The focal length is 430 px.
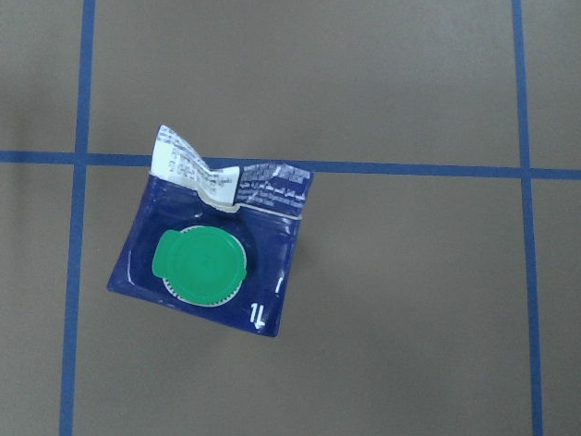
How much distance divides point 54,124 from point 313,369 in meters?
0.303

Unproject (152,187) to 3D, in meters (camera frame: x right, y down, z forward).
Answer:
(-0.054, -0.012, 0.171)

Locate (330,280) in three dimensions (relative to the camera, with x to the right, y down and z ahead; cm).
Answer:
(3.5, 5.5, 37.7)

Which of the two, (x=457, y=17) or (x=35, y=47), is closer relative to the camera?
(x=35, y=47)

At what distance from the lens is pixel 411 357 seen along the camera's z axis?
1.238ft

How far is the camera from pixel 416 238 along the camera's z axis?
0.389m

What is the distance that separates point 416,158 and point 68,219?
1.009 ft

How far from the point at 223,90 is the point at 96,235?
165 millimetres

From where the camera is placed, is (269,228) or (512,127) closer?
(269,228)

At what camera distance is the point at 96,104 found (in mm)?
370

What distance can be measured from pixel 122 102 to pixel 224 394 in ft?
0.866

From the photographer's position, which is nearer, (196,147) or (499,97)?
(196,147)

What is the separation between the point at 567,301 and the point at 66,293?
44.5 centimetres

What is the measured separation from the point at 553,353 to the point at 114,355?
389 millimetres

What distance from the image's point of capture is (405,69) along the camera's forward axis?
0.404 m

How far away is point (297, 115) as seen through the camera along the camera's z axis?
15.28 inches

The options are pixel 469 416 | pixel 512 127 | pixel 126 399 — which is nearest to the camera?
pixel 126 399

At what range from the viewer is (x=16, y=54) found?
0.367m

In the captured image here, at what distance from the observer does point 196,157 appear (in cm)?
16.9

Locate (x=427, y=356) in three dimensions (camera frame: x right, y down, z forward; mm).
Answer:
(121, 122, 379)

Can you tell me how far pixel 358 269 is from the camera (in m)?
0.380

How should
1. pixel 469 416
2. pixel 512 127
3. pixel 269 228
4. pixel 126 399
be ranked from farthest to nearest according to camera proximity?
pixel 512 127 → pixel 469 416 → pixel 126 399 → pixel 269 228

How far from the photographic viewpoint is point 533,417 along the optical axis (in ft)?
1.260
